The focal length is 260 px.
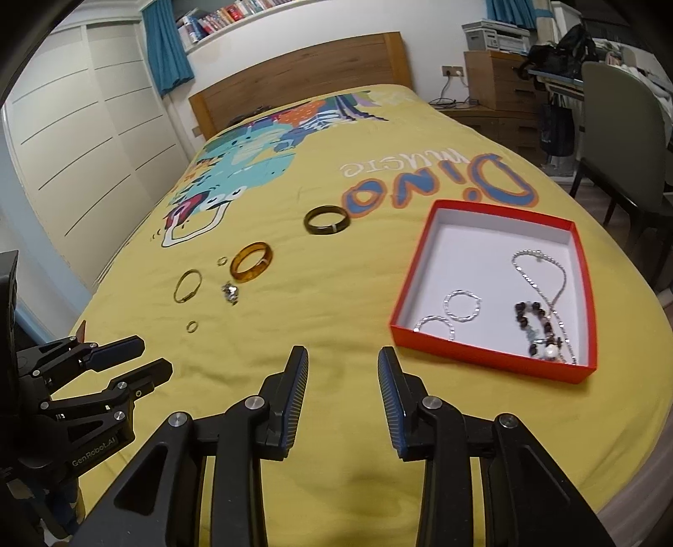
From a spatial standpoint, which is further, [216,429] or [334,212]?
[334,212]

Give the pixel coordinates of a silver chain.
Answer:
[543, 261]

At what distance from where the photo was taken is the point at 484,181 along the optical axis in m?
0.39

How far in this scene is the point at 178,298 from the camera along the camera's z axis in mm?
394

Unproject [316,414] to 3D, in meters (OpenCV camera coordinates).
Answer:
(-0.024, 0.113, 0.213)

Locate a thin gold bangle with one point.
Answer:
(185,298)

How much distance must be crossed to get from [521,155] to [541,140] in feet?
0.82

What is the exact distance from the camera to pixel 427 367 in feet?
0.72

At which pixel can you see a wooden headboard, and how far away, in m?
(303, 76), 1.299 m

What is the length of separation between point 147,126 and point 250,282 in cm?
188.7

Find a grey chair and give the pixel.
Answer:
[623, 139]

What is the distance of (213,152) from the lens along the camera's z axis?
1.24 meters

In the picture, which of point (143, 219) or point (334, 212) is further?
point (143, 219)

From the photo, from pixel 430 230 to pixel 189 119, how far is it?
2.19 meters

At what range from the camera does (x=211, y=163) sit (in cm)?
107.8

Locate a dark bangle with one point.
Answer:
(322, 229)

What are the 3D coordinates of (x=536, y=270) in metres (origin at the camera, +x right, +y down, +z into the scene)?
(0.233, -0.021, 0.249)

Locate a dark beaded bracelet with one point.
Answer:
[539,324]

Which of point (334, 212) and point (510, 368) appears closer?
point (510, 368)

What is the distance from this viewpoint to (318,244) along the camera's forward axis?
1.235 feet

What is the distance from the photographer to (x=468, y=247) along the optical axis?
30.4 cm

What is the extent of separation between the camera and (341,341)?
26.4 centimetres

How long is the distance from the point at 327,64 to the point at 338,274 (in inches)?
67.86
